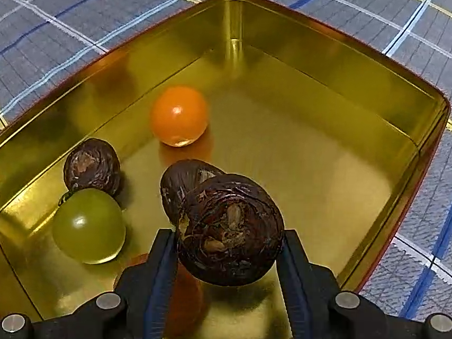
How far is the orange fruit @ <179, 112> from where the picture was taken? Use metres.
About 0.177 m from the camera.
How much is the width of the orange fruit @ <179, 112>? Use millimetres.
Probably around 33 mm.
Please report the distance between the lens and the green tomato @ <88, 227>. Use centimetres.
The depth is 13.7 cm.
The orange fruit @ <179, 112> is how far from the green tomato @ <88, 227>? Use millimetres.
Best guess: 78 mm.
